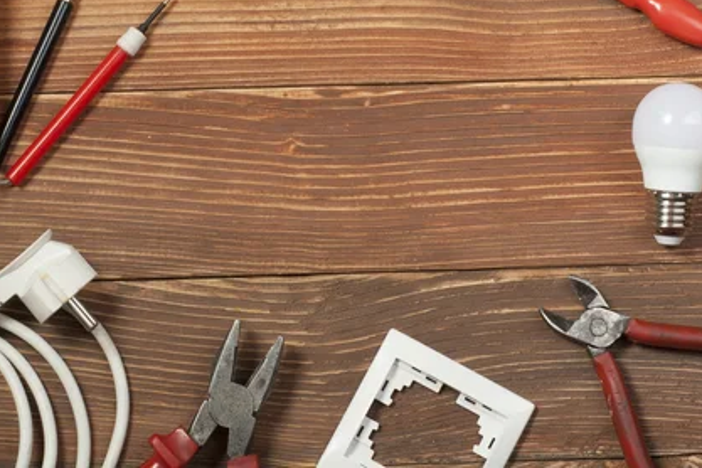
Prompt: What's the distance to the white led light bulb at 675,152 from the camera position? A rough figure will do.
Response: It's 90 cm away.

